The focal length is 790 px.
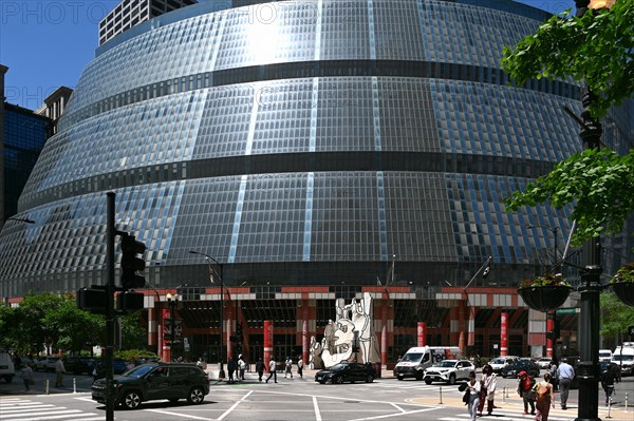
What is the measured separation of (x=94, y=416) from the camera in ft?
100.0

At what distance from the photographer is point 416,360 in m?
60.1

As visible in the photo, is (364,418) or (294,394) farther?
(294,394)

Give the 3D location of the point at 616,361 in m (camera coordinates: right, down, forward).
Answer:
(26.25, 13.24, 69.38)

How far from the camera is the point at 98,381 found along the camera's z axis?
110 ft

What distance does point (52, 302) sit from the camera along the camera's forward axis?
78.9 meters

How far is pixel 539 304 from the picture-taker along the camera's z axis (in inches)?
594

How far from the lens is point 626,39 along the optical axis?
1088cm

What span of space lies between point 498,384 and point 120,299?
1709 inches

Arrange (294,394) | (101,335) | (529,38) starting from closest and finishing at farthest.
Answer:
(529,38) → (294,394) → (101,335)

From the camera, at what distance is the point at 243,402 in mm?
37062

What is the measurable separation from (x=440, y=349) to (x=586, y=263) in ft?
163

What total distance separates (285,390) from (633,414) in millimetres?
19825

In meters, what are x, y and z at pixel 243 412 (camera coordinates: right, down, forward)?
(-2.99, 8.20, 32.19)

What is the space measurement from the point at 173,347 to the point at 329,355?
19861mm

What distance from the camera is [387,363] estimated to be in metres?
74.2

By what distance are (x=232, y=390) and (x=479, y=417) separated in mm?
18829

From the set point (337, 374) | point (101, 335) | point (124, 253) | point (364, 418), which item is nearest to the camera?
point (124, 253)

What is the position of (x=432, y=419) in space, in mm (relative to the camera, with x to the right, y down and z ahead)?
(4343, 7853, 29719)

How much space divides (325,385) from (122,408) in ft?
64.4

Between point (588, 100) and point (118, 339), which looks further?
point (118, 339)

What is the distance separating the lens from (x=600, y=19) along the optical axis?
10.9 metres

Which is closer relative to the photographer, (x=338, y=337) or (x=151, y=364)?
(x=151, y=364)
